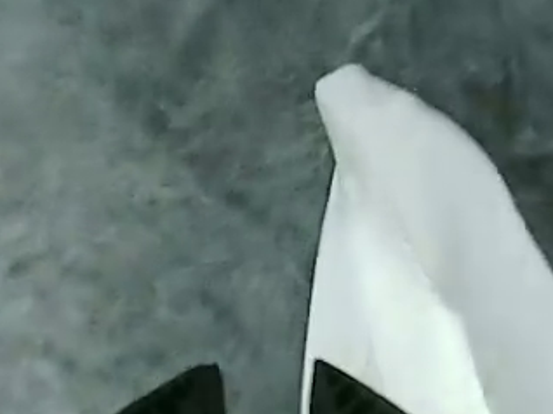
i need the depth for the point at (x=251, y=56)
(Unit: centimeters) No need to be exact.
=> 16
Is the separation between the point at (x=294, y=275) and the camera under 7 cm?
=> no
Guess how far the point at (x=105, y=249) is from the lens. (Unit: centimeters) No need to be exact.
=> 17
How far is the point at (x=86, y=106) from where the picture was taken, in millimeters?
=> 165
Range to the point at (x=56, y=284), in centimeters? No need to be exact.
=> 18
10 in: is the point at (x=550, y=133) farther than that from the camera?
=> no
